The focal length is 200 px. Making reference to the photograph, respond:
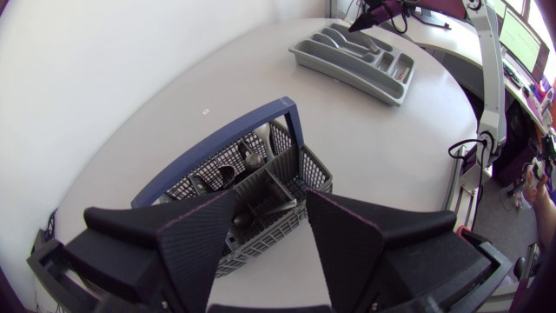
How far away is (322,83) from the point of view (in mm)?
520

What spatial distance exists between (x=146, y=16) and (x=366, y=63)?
69.6 centimetres

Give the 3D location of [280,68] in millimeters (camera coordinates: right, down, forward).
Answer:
(32, -230, 585)

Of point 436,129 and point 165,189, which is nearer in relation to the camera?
point 165,189

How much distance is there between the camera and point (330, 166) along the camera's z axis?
0.378 m

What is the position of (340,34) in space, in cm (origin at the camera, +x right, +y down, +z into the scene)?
(24.9, -38.2, 59.5)

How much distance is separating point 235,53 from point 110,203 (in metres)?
0.658

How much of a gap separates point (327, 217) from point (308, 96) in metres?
0.453

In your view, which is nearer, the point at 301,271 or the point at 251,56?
the point at 301,271

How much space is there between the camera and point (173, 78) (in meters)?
0.658

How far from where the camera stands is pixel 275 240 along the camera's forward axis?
0.276m

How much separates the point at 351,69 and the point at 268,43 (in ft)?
1.105

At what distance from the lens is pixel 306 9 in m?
0.982

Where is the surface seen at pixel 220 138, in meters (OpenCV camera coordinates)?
(-0.045, -0.003, 0.177)

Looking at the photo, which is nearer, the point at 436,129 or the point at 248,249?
the point at 248,249

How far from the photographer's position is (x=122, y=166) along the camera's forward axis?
1.500 feet

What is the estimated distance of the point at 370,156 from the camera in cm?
37.5

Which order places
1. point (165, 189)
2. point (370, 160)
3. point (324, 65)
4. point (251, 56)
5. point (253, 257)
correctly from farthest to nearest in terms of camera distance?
point (251, 56), point (324, 65), point (370, 160), point (253, 257), point (165, 189)

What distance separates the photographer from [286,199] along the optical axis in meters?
0.257

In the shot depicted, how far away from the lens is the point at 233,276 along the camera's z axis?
282 millimetres

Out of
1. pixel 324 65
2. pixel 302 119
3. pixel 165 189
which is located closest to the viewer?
pixel 165 189

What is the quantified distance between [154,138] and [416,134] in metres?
0.698

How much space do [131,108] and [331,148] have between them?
665 millimetres
